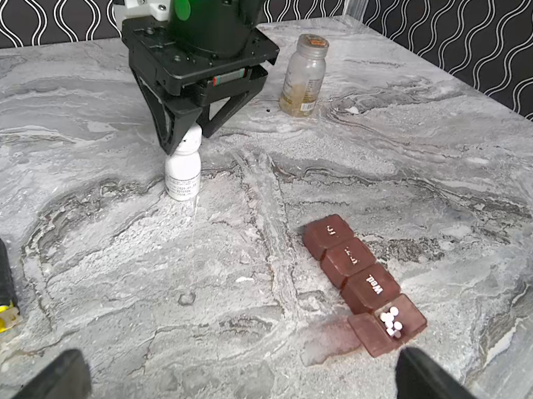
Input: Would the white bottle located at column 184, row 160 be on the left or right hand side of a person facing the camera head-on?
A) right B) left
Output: A) right
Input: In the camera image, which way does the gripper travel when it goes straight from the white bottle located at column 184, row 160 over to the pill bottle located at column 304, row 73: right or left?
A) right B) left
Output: A) right
